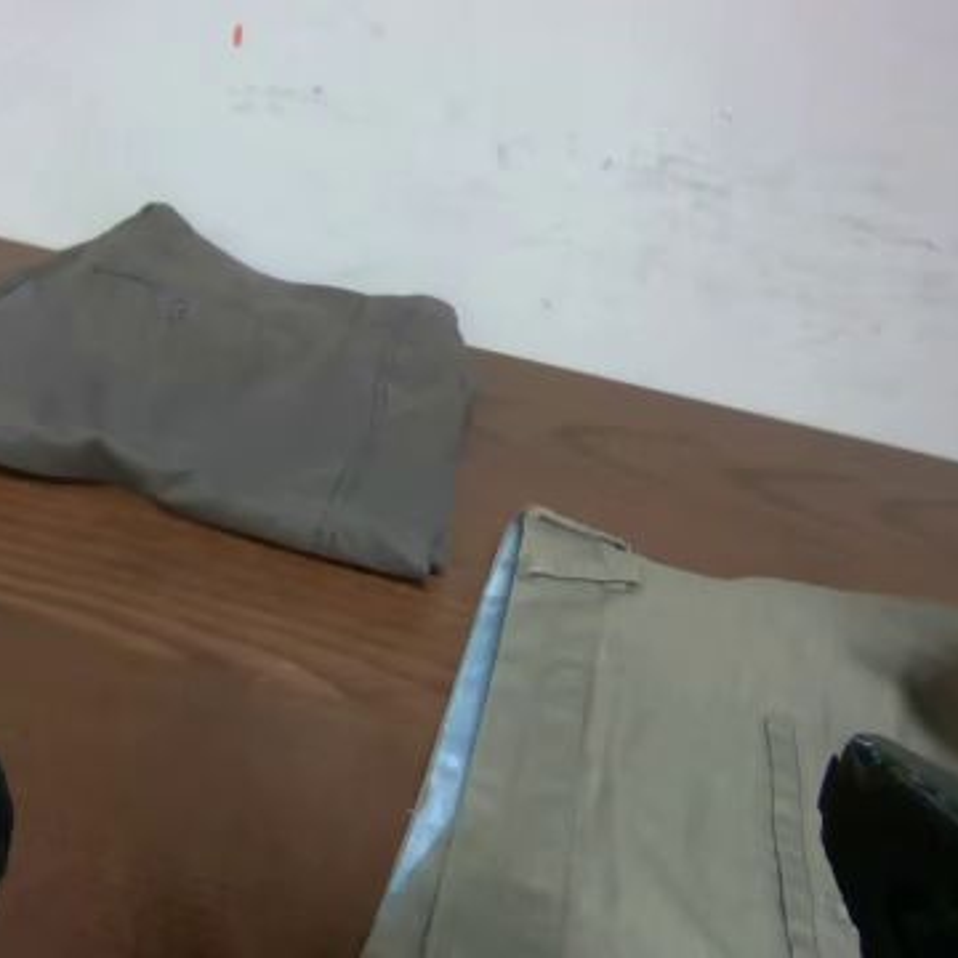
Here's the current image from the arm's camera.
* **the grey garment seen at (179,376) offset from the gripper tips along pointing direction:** 33 cm
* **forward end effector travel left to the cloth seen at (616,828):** 14 cm
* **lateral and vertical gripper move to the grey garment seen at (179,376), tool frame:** left 12 cm, down 7 cm
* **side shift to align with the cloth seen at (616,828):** right 7 cm
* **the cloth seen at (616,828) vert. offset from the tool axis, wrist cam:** down 16 cm
